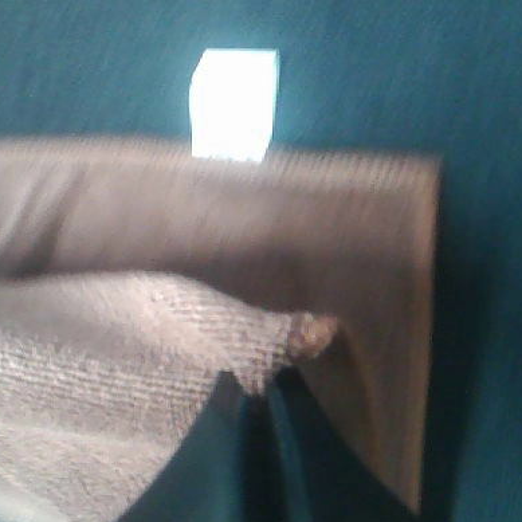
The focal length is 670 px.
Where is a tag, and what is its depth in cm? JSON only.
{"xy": [235, 105], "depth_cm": 21.7}
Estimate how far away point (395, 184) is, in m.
0.19
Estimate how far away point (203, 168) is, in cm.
22.2
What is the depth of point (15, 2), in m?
0.26
